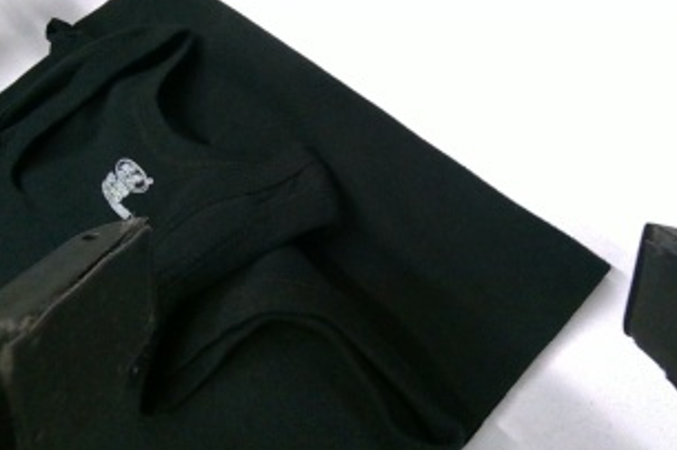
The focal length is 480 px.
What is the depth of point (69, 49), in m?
0.339
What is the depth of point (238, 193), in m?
0.203
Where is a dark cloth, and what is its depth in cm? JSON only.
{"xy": [371, 291], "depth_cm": 19.8}
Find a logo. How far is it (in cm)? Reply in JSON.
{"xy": [127, 180], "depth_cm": 23.9}
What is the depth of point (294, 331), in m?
0.198
